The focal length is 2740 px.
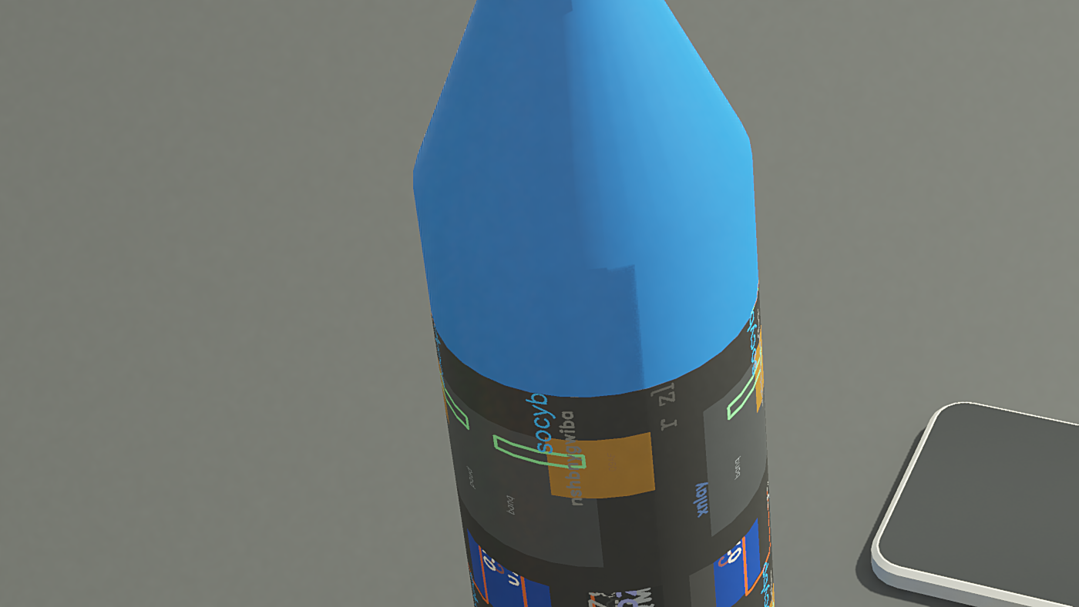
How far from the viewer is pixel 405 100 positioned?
965 millimetres

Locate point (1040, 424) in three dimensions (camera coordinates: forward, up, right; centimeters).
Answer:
(79.5, -3.5, 14.5)

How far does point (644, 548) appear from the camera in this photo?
63.7cm

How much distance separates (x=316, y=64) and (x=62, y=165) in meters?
0.100

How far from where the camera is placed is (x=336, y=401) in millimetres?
843

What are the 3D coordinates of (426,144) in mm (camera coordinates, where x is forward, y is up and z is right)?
(607, 35, -25)

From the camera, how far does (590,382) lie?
0.603m

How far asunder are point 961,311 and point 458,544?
0.585 feet

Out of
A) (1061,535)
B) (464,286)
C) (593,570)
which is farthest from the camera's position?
(1061,535)

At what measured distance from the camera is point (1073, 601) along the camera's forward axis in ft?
2.425

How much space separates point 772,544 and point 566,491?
0.166 m

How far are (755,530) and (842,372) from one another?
179 mm

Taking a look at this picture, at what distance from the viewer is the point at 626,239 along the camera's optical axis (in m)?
0.582

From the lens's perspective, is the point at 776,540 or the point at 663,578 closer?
the point at 663,578

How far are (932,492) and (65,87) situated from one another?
0.378 meters

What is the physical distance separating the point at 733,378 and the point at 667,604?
2.44 inches

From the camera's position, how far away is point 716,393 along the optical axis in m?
0.620

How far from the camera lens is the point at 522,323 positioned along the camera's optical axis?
0.596m

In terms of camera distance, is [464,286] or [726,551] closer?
[464,286]

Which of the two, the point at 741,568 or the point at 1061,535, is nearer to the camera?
the point at 741,568

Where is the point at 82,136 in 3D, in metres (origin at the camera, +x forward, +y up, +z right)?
(0.965, 0.059, -0.161)

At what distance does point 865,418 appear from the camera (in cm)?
81.6

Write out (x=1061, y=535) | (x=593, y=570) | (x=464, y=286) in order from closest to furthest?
(x=464, y=286) → (x=593, y=570) → (x=1061, y=535)
